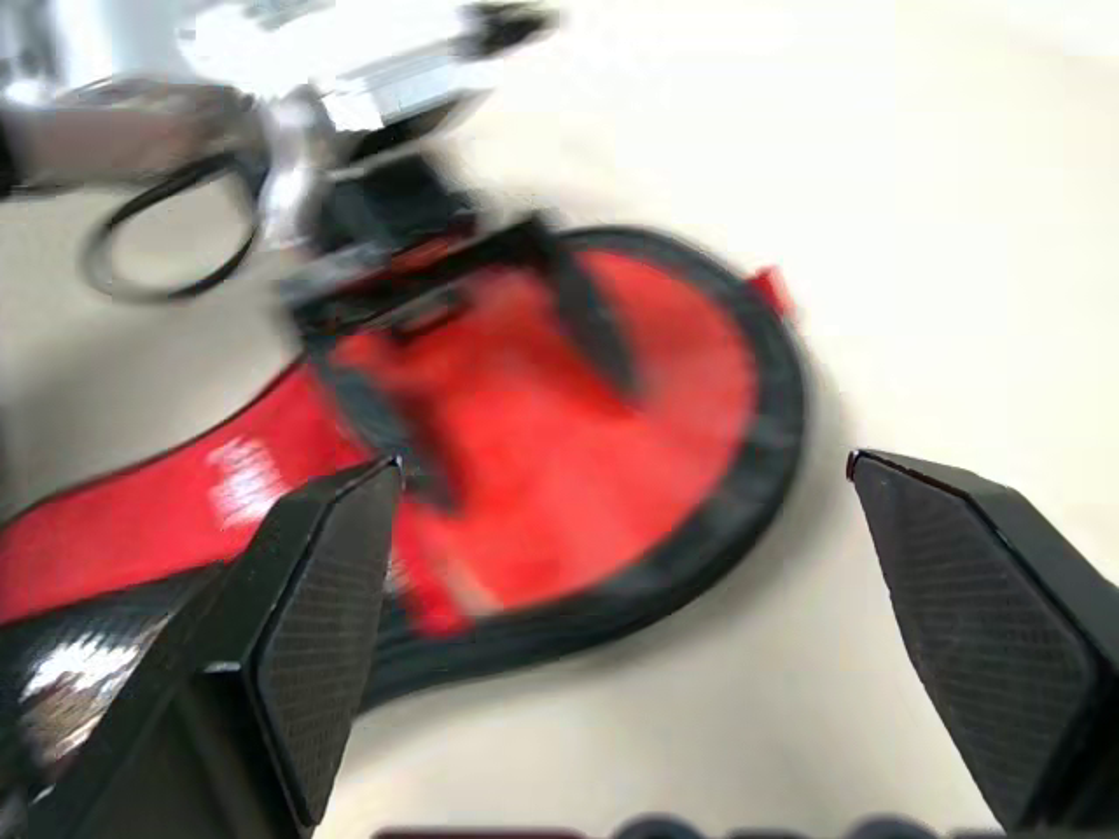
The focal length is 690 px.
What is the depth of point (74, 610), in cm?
21.1
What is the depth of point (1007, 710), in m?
0.07
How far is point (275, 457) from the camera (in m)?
0.23
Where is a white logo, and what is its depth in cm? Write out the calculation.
Position in the image: (250, 488)
Edges: (212, 497), (274, 466)
Apparent span = sqrt((274 - 212)^2 + (497 - 466)^2) = 69 px
Actual span: about 2.3 cm
Depth = focal length * actual span / apparent span = 690 * 2.3 / 69 = 23.0 cm
